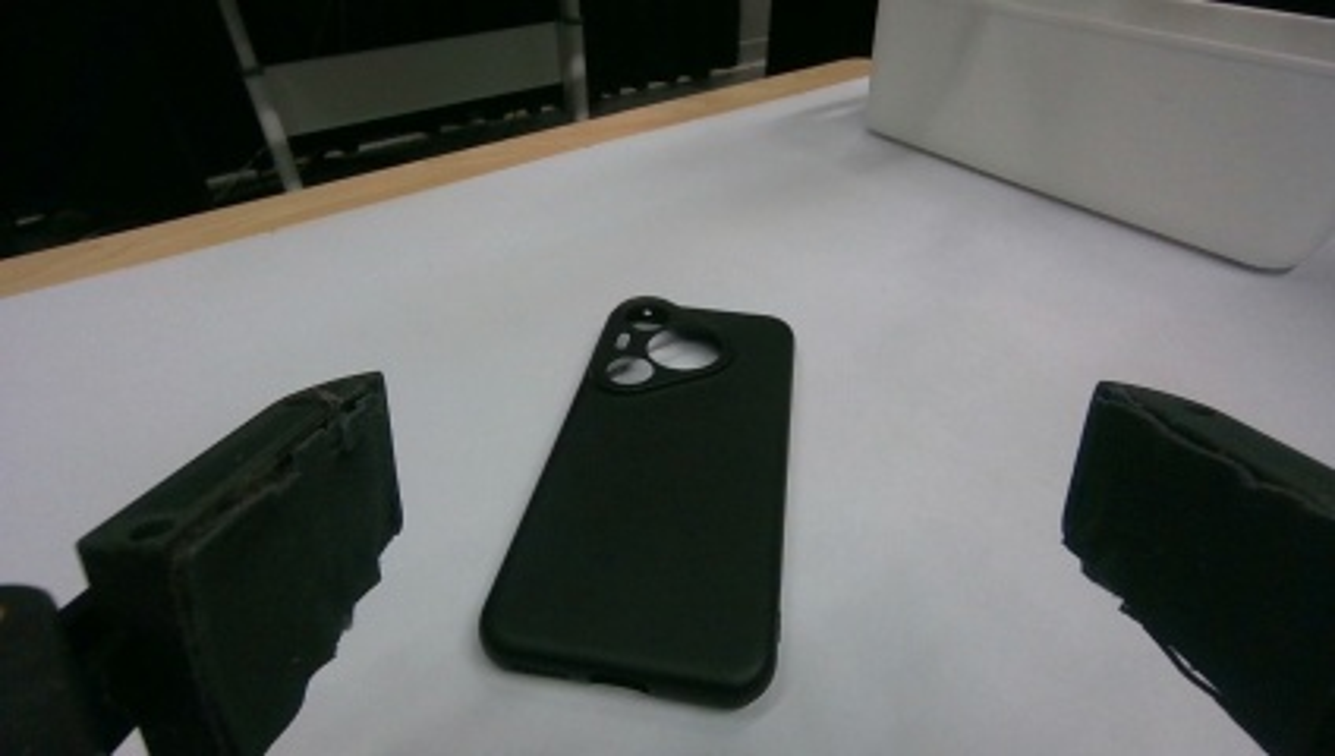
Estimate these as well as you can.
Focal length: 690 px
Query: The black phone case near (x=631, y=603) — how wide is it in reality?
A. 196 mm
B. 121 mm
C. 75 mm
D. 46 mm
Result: C. 75 mm
